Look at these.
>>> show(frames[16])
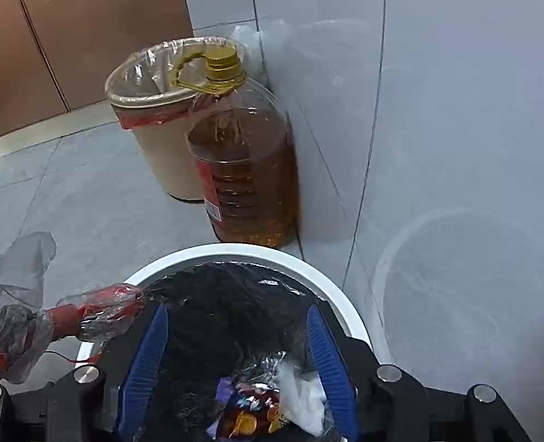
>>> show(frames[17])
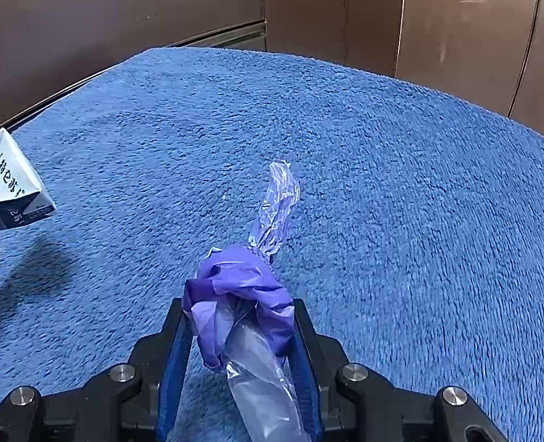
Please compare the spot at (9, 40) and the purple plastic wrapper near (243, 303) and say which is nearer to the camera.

purple plastic wrapper near (243, 303)

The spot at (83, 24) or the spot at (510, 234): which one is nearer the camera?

spot at (510, 234)

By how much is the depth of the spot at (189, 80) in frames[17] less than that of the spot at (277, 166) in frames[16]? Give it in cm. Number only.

14.9

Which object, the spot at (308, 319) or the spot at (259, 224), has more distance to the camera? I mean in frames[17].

spot at (259, 224)

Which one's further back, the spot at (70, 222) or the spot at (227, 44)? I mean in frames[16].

spot at (70, 222)

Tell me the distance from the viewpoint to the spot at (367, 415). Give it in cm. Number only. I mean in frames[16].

6.7

